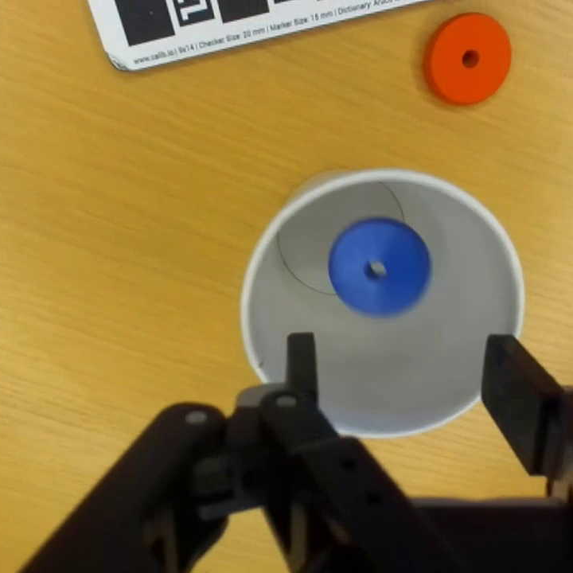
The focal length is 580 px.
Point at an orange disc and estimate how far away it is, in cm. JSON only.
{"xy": [469, 44], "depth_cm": 24.5}
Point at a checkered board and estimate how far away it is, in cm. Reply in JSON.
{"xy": [157, 33], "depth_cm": 24.2}
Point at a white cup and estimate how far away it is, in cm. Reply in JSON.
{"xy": [399, 360], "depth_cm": 23.3}
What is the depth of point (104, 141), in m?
0.260
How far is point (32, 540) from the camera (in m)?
0.328
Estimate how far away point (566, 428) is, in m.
0.114
